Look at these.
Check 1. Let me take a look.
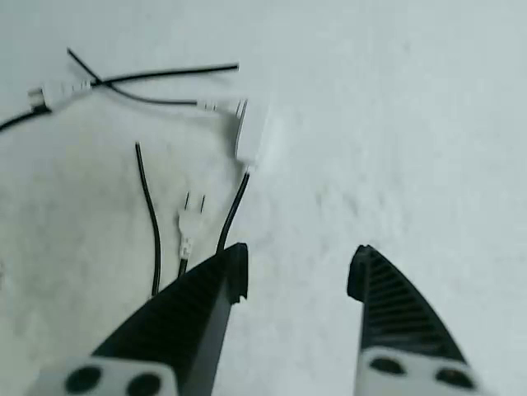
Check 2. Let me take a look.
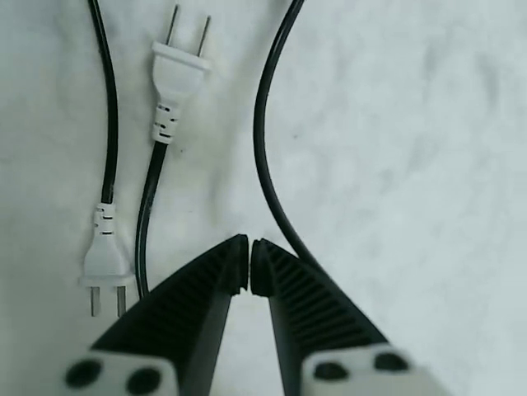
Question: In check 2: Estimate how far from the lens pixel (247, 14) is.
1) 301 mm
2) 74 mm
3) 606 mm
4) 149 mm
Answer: 4) 149 mm

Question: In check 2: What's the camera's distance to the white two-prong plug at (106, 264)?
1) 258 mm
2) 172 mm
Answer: 2) 172 mm

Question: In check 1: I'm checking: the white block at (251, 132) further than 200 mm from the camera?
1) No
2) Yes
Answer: 2) Yes

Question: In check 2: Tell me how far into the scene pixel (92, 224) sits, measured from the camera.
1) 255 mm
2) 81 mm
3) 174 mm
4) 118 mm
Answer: 3) 174 mm

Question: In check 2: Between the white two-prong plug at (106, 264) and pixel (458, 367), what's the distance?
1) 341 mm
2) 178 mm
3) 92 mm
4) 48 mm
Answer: 2) 178 mm

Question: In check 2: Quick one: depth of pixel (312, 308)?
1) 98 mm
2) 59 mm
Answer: 1) 98 mm

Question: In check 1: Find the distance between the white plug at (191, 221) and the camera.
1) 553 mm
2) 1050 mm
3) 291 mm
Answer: 3) 291 mm

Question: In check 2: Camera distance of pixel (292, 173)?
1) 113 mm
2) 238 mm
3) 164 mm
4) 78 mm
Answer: 3) 164 mm

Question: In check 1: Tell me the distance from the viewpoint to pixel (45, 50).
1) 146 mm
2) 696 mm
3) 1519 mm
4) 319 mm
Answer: 4) 319 mm

